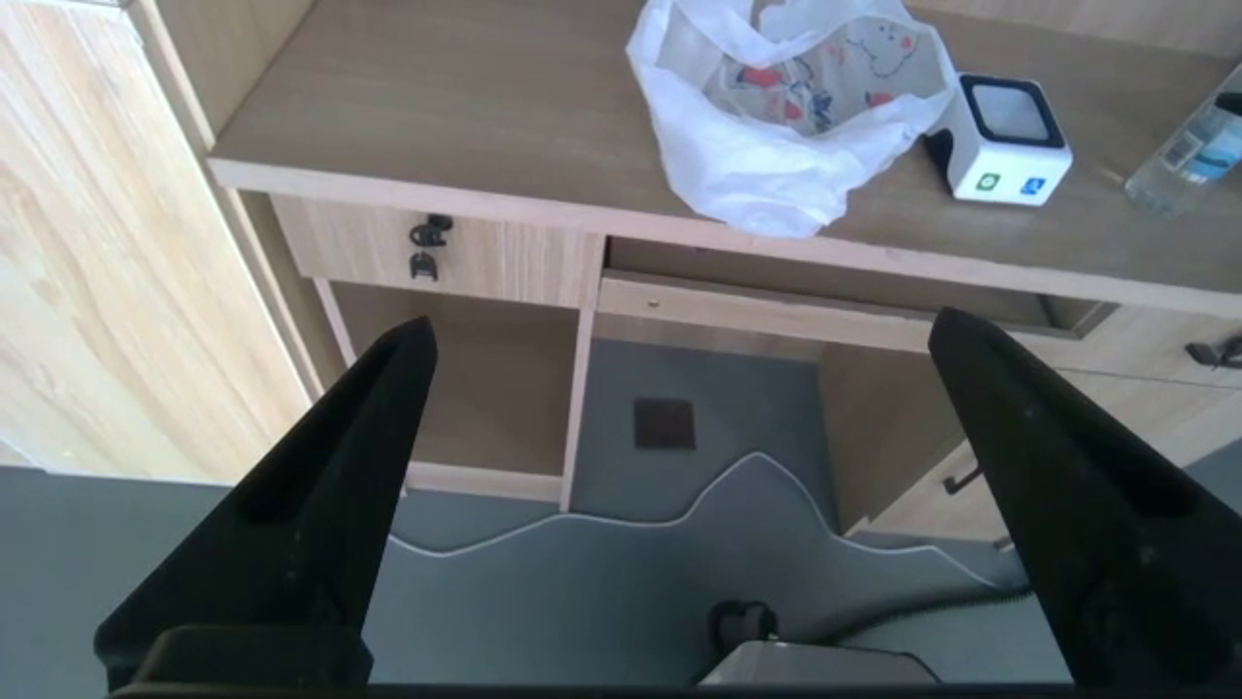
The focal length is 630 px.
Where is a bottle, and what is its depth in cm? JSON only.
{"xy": [1196, 156], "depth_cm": 58.8}
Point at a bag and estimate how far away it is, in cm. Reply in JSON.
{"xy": [796, 103], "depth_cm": 65.6}
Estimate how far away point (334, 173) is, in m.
0.515
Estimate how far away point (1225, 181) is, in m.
0.689
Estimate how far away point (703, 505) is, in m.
1.150
